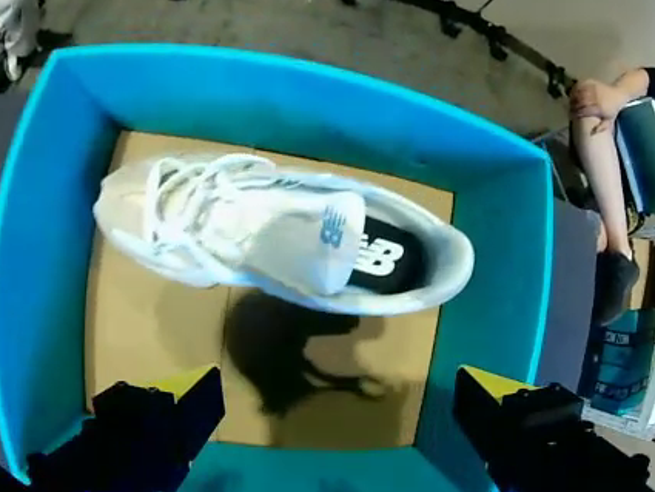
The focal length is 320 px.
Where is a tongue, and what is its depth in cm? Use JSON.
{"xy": [307, 247], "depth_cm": 18.8}
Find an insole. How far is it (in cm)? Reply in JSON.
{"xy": [389, 267], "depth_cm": 26.1}
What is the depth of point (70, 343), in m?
0.207
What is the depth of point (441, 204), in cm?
33.0
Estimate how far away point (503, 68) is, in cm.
141.2
